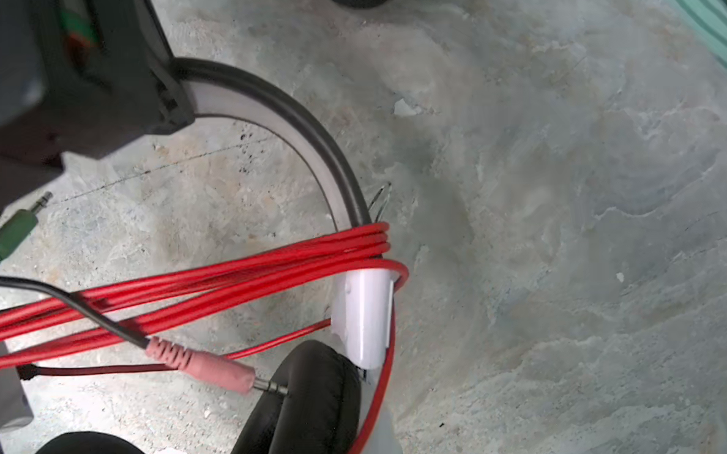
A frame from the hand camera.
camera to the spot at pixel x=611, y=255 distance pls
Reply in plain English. The spot at pixel x=611, y=255 lies at roughly 40.2 centimetres from the camera.
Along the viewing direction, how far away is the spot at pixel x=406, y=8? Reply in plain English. The spot at pixel x=406, y=8 has a depth from the camera of 39.0 centimetres.
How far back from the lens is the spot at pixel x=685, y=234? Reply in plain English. Seen from the camera, the spot at pixel x=685, y=234 lies at a depth of 42.8 centimetres.
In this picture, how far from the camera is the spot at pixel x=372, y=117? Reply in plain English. The distance between the lens and the spot at pixel x=372, y=117 is 36.4 centimetres.
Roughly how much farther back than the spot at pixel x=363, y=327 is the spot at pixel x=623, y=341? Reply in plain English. The depth of the spot at pixel x=623, y=341 minus the depth of the spot at pixel x=363, y=327 comes out to 24.5 centimetres.
